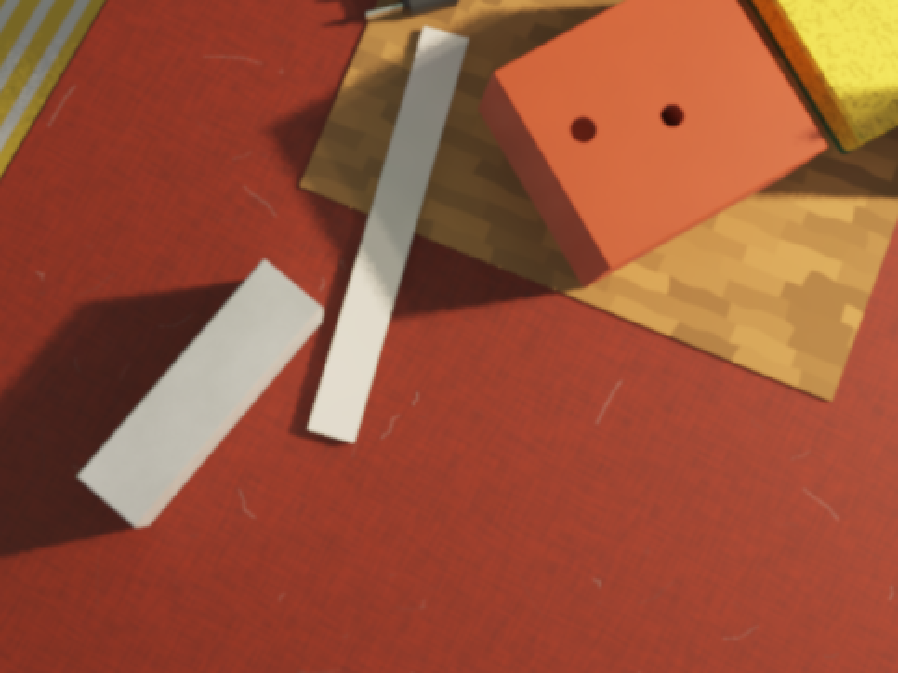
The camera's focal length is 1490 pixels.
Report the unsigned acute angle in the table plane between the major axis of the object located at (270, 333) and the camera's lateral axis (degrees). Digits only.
50
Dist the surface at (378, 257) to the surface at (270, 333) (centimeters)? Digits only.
8
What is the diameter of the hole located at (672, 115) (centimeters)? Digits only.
1
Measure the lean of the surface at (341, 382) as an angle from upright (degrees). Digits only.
90
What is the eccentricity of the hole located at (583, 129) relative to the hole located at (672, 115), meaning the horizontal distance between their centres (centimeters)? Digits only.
4
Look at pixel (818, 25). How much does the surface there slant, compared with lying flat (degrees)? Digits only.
0
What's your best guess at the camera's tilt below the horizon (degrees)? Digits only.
82
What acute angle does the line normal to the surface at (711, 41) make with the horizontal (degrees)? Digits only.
90
